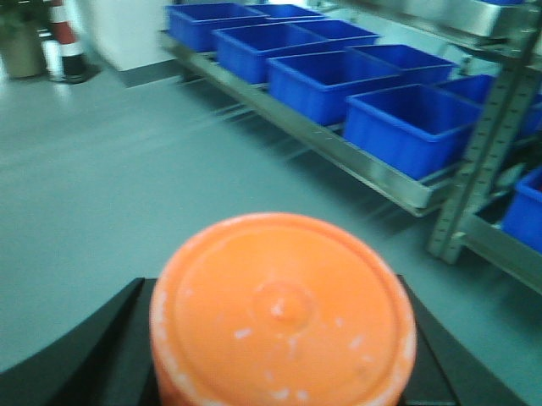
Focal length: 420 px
Q: Which sits further from the lens, the spot at (532, 204) or the spot at (69, 128)?
A: The spot at (69, 128).
Q: Which sits further from the lens, the spot at (356, 139) or the spot at (294, 342)?
A: The spot at (356, 139).
Q: Which sits further from the lens, the spot at (467, 289) or the spot at (205, 375)?
A: The spot at (467, 289).
